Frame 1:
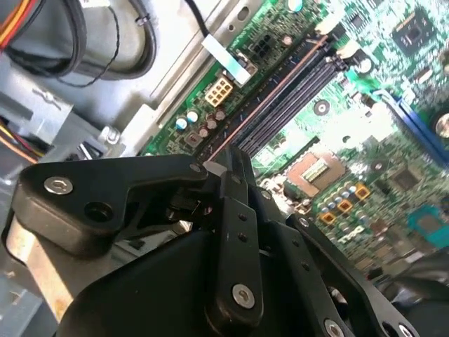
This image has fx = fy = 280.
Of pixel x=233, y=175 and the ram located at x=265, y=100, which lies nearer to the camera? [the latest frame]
Pixel x=233, y=175
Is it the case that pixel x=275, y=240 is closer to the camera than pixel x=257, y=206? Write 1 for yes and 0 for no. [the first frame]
1
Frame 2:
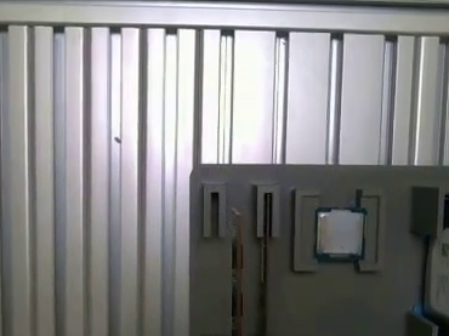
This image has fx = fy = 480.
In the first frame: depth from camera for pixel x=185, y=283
Roughly 6.7 centimetres
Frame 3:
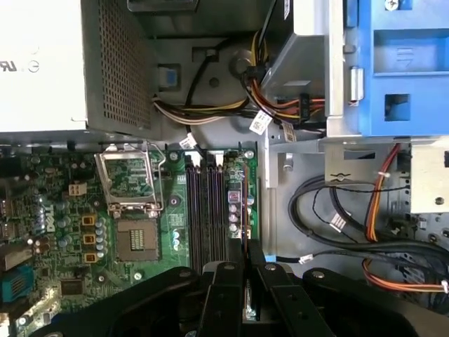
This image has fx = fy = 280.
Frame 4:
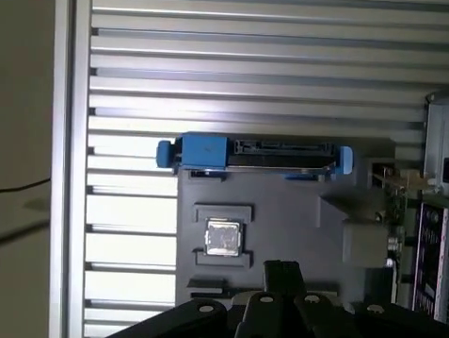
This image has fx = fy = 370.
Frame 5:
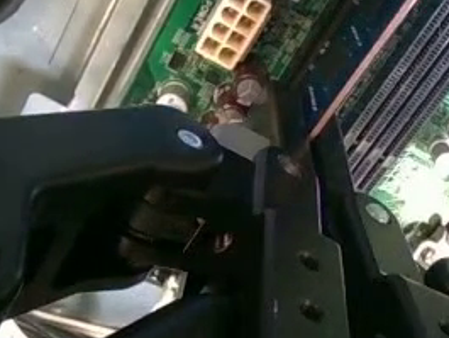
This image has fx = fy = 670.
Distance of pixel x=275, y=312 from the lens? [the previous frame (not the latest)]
Roughly 10.1 centimetres
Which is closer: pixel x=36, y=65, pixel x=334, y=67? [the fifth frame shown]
Pixel x=334, y=67
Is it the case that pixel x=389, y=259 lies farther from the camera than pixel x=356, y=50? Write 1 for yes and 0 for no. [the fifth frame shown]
0
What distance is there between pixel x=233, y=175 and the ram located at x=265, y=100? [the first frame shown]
Roughly 6.4 centimetres
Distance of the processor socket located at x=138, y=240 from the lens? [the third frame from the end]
Roughly 27.0 centimetres
